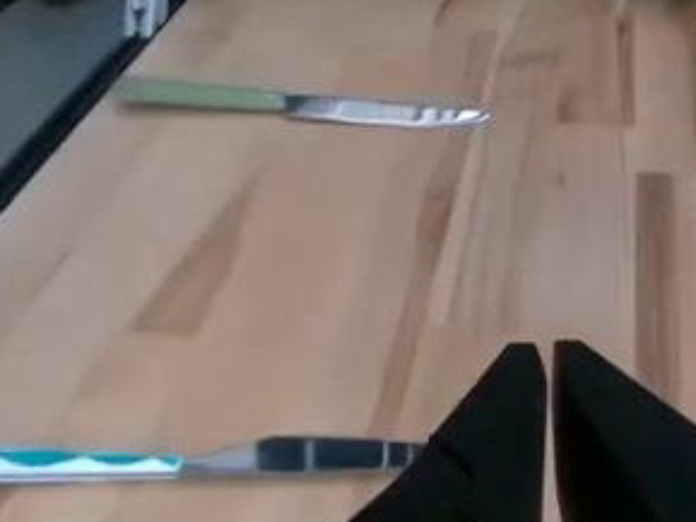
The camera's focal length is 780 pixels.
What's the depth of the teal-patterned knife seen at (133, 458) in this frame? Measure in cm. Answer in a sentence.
By my estimate, the teal-patterned knife seen at (133, 458) is 29.9 cm from the camera.
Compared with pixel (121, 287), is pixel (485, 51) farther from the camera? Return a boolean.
True
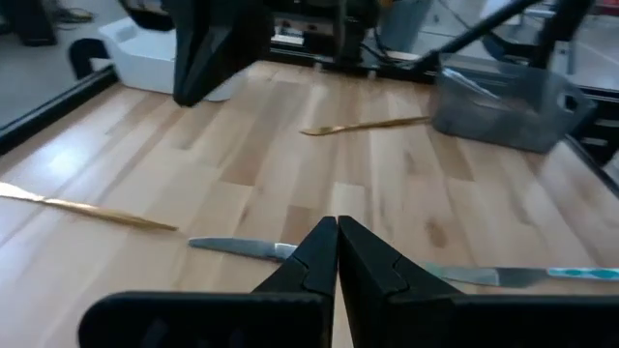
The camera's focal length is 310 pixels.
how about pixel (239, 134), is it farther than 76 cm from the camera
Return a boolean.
False
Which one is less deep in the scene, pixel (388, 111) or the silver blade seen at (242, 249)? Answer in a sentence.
Measured from the camera, the closer of pixel (388, 111) and the silver blade seen at (242, 249) is the silver blade seen at (242, 249).
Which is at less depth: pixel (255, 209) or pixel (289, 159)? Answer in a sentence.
Comparing pixel (255, 209) with pixel (289, 159), the nearer to the camera is pixel (255, 209).
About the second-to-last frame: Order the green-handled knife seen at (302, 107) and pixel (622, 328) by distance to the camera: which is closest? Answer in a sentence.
The green-handled knife seen at (302, 107) and pixel (622, 328) differ in depth, and the closer of them is pixel (622, 328).
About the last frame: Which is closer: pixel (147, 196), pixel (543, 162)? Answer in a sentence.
Between pixel (147, 196) and pixel (543, 162), the lens is nearest to pixel (147, 196).
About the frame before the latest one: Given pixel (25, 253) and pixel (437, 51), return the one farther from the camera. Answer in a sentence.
Looking at pixel (25, 253) and pixel (437, 51), the one further back is pixel (437, 51).
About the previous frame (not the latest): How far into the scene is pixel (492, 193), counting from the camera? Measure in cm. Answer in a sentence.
The distance between the lens and pixel (492, 193) is 38.3 cm.
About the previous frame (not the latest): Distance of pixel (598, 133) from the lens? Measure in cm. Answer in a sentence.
From where the picture was taken, pixel (598, 133) is about 40.6 cm away.
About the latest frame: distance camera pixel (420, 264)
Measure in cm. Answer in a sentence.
Measured from the camera, pixel (420, 264) is 28.7 cm away.
